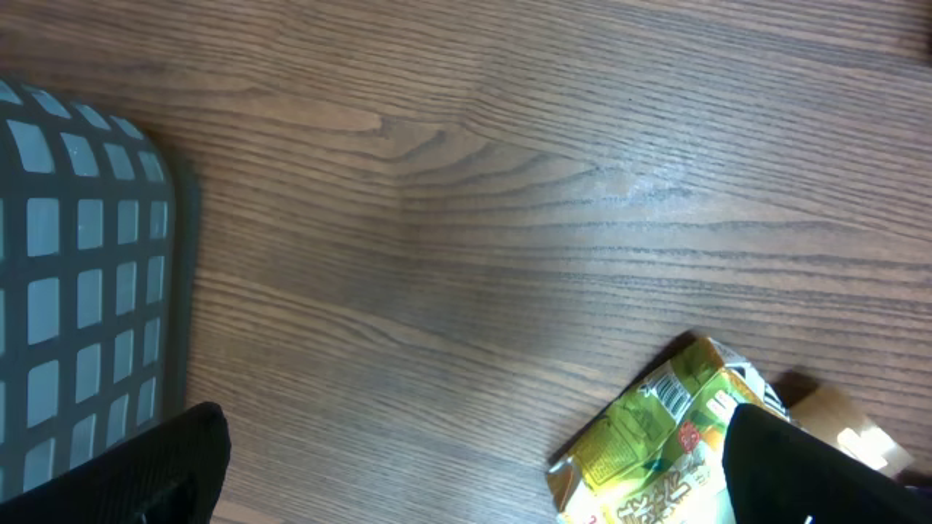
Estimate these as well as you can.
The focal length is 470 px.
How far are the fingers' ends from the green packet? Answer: 8 inches
